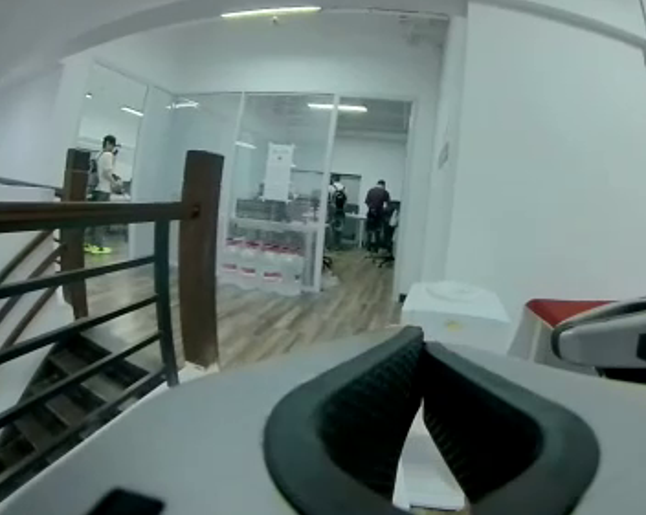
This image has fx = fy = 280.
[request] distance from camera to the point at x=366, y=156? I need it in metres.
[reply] About 3.723 metres.
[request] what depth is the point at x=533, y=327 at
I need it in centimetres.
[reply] That's 100.7 centimetres.
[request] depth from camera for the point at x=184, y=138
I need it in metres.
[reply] Somewhere near 3.515 metres.
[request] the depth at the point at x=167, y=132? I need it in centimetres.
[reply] Maybe 355.9 centimetres.
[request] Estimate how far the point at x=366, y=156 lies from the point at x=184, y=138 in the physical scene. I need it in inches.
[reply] It's about 96.3 inches.
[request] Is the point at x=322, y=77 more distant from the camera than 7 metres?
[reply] no
